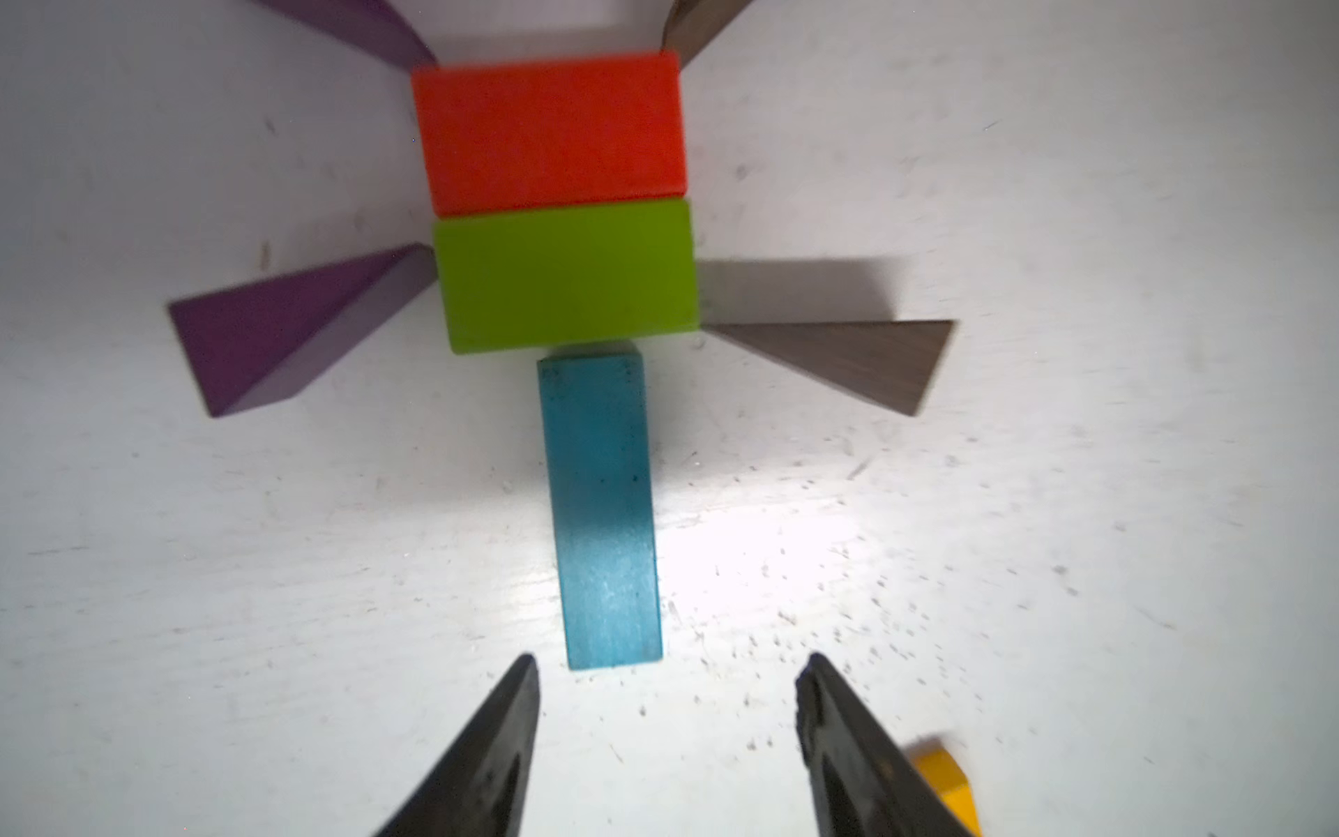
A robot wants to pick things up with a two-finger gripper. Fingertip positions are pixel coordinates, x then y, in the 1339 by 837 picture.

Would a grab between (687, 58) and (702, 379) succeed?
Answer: No

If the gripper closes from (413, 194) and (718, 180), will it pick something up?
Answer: Yes

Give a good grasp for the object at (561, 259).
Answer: [[568, 386], [606, 38]]

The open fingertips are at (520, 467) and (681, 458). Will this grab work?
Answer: Yes

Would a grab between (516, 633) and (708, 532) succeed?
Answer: Yes

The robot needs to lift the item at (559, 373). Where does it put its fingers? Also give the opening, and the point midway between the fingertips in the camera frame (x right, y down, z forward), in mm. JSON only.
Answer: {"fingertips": [[522, 515], [688, 499]], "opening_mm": 52, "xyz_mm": [-19, 29, 149]}

